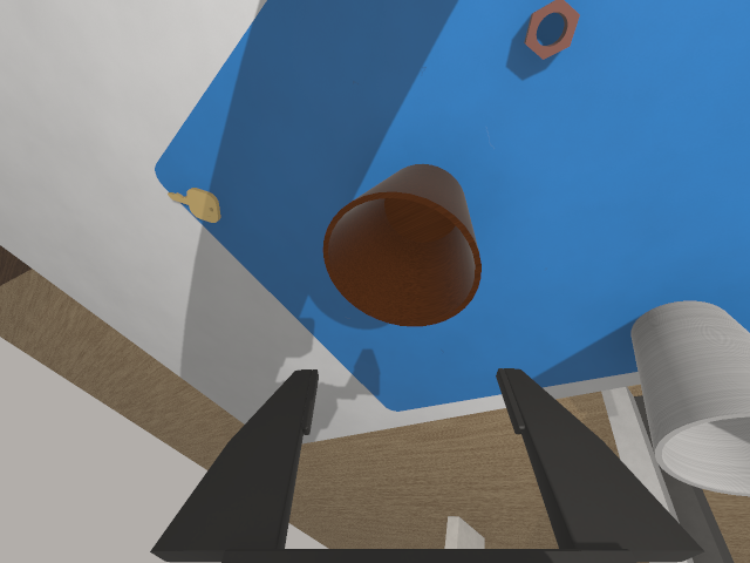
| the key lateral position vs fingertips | 16 cm to the left |
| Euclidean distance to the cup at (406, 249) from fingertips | 13 cm |
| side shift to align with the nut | 7 cm to the right |
